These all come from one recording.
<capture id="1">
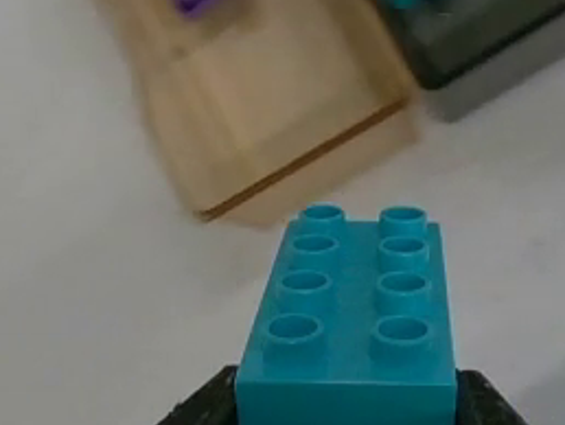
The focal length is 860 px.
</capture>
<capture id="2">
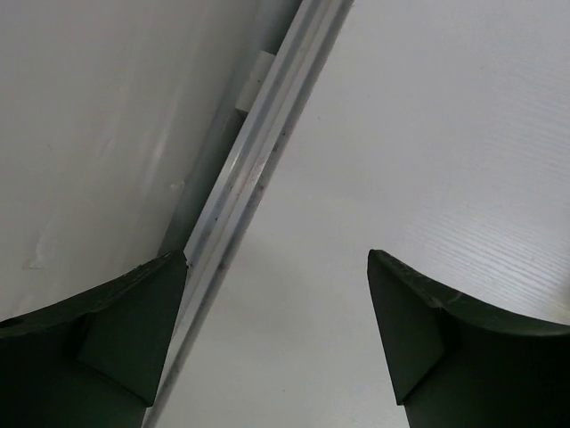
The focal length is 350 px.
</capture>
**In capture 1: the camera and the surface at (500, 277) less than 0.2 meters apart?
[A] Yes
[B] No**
[B]

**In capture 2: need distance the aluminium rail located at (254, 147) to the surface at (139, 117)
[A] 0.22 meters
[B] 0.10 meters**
[B]

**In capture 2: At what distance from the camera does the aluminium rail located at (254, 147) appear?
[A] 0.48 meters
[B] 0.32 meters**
[B]

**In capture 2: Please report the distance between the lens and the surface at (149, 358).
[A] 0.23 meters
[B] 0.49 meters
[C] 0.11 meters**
[C]

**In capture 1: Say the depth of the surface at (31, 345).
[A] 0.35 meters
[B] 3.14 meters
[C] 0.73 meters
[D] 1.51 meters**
[A]

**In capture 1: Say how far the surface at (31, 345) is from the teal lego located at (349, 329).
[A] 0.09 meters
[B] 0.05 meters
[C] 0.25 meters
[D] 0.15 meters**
[C]

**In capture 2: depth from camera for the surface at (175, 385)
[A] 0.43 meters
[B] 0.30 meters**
[B]

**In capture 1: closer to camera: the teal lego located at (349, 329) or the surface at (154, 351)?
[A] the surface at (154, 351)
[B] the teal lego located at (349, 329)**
[B]

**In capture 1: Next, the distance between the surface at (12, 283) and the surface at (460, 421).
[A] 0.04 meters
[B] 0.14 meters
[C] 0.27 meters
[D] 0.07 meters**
[C]

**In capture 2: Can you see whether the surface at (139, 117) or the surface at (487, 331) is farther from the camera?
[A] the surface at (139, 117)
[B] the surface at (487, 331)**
[A]

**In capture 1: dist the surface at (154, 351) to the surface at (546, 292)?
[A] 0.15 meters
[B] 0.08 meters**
[A]

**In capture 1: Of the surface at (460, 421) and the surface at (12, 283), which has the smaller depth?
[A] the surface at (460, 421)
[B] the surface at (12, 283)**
[A]

